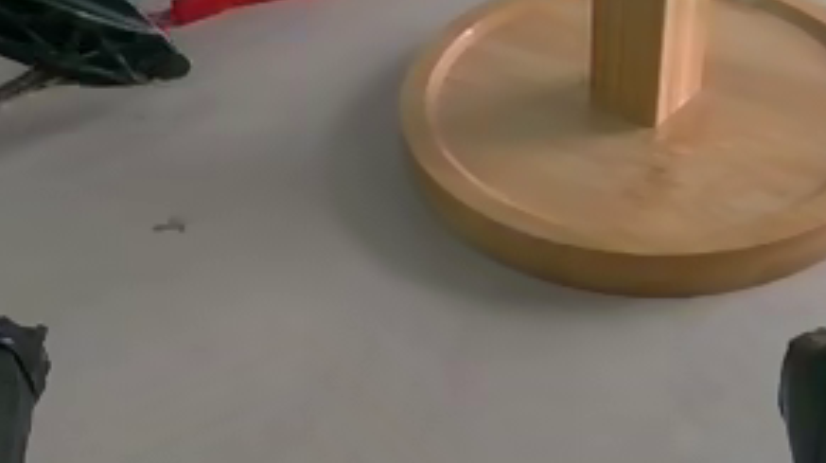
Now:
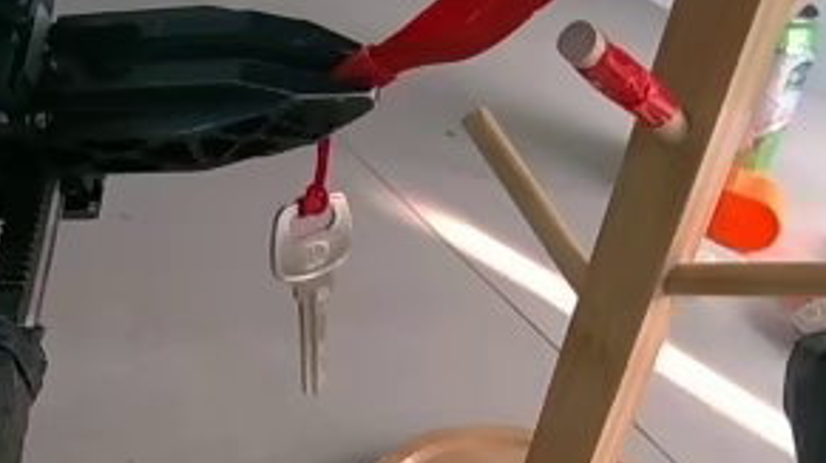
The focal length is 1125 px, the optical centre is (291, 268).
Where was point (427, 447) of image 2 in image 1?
[489, 15]
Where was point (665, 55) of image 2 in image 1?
out of view
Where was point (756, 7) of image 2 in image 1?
out of view
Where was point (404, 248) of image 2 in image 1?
out of view
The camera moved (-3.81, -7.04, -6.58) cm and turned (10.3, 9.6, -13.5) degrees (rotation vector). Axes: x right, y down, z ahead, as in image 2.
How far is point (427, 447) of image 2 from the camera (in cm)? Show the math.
Same point in image 1: (489, 15)
Lens distortion: small
With the camera's turn undone = (489, 15) rotated by (-10.3, -9.6, 13.5) degrees = (326, 252)
Shift in y = 252 - 447 = -195 px
Pixels from centre = 252 - 268 = -16 px
Depth = (focal length × move down - pixels from centre × move ahead) / shift = (1125 × (-7.04) - (-16) × (-6.58)) / (-195) = (-7920 - 105.28) / (-195) = -8025.28 / (-195) = 41.2 cm
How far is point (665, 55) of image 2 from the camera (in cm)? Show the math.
Same point in image 1: out of view, so can't triangulate
Depth ≈ 28.6 cm
